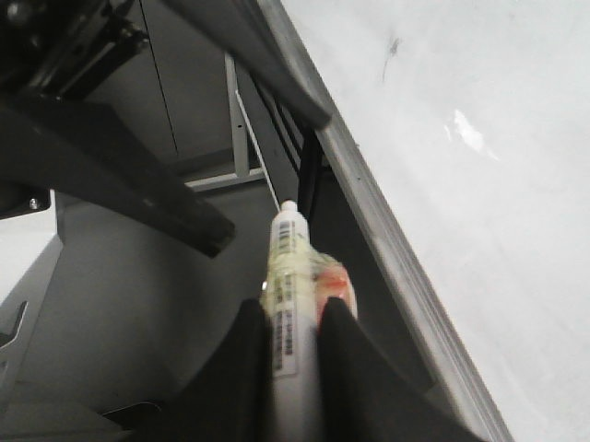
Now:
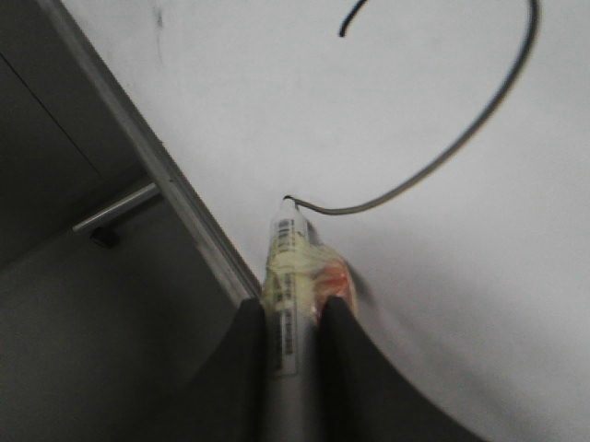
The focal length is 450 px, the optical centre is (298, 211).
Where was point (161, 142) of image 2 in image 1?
[357, 144]
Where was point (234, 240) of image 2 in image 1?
[414, 243]
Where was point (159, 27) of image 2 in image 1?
[392, 53]
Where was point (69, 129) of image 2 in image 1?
[172, 105]
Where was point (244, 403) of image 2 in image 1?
on the gripper
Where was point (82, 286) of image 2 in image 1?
[125, 248]
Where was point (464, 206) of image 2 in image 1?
out of view
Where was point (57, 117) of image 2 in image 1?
[167, 91]
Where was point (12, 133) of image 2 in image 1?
[124, 92]
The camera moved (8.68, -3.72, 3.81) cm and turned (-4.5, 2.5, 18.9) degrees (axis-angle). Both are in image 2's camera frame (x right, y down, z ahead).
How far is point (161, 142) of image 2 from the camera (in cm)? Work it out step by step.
In image 1: (357, 144)
Lens distortion: small
Corrected for the turn = (357, 144) rotated by (4.5, -2.5, -18.9) degrees = (307, 96)
Shift in x = 307 − 161 = 146 px
Pixels from centre = 307 − 298 = 9 px
Depth = (focal length × move right − pixels from centre × move ahead) / shift = (450 × 8.68 − 9 × 3.81) / 146 = (3906 − 34.29) / 146 = 3871.71 / 146 = 26.5 cm
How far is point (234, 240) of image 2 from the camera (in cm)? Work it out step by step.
In image 1: (414, 243)
Lens distortion: small
Corrected for the turn = (414, 243) rotated by (4.5, -2.5, -18.9) degrees = (392, 172)
Shift in x = 392 − 234 = 158 px
Pixels from centre = 392 − 298 = 94 px
Depth = (focal length × move right − pixels from centre × move ahead) / shift = (450 × 8.68 − 94 × 3.81) / 158 = (3906 − 358.14) / 158 = 3547.86 / 158 = 22.5 cm
